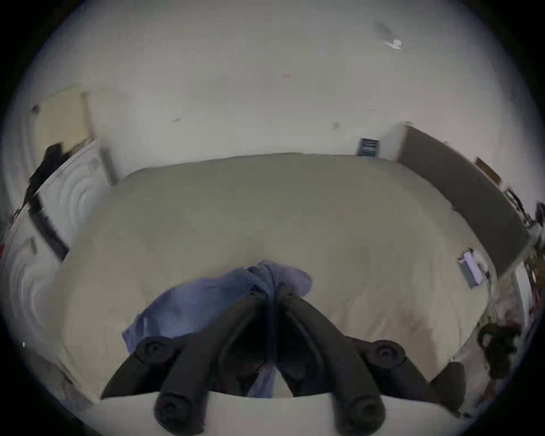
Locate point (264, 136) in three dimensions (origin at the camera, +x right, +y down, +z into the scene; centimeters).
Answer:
(-4.6, -48.2, 86.1)

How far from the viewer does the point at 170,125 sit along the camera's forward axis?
2.337 feet

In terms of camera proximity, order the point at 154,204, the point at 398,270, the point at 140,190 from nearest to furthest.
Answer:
the point at 398,270 → the point at 154,204 → the point at 140,190

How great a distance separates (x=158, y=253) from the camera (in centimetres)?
35.9

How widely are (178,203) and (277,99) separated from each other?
72.9 centimetres

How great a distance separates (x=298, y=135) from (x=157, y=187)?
0.823 m

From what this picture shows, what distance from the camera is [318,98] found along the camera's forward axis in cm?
73.4

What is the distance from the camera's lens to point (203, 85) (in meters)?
0.605

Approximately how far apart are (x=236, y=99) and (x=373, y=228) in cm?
88.1

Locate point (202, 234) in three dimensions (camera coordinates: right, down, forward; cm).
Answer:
(-19.3, 4.2, 41.8)

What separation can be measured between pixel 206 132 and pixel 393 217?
100.1 cm

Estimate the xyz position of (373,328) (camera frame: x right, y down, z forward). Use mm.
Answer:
(206, 226, 236)

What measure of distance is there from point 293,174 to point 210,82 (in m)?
0.675

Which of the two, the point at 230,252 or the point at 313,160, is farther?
the point at 313,160

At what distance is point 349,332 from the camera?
238mm

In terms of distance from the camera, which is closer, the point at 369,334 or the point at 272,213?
the point at 369,334

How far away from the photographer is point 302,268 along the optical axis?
0.349 meters

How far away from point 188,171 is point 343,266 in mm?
783

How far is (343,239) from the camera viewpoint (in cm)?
41.2

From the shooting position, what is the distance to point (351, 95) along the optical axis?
0.720 meters

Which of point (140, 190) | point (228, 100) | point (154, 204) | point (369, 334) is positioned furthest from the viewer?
point (228, 100)

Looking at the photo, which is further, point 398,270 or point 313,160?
point 313,160

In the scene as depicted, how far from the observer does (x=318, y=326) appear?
63 millimetres
